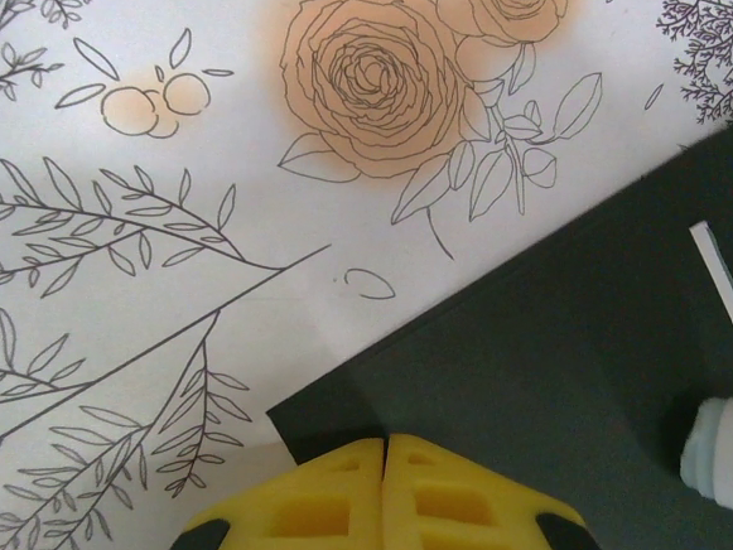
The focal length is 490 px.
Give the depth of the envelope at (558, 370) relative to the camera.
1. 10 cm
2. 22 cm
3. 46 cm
1
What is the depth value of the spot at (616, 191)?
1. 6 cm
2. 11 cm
2
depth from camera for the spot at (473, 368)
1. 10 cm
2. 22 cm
1
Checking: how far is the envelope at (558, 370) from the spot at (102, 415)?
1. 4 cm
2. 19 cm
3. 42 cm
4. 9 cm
4
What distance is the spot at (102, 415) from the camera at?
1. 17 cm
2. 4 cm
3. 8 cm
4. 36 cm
3
